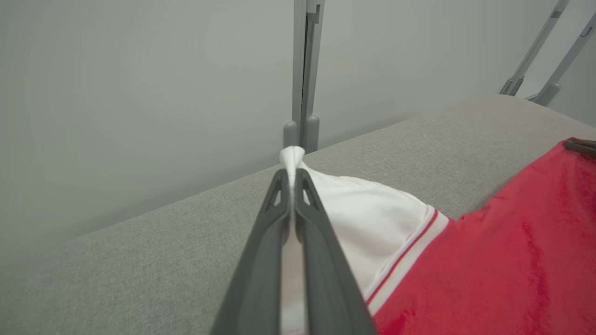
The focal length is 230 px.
From the camera's viewpoint, the closer of pixel (x=328, y=29) and pixel (x=395, y=166) is pixel (x=395, y=166).
Of pixel (x=143, y=65) and pixel (x=248, y=145), the camera is closer to pixel (x=143, y=65).
Measured from the camera, pixel (x=141, y=273) is 0.198 meters away.
Pixel (x=510, y=158) has a depth from the camera of 0.342 meters.
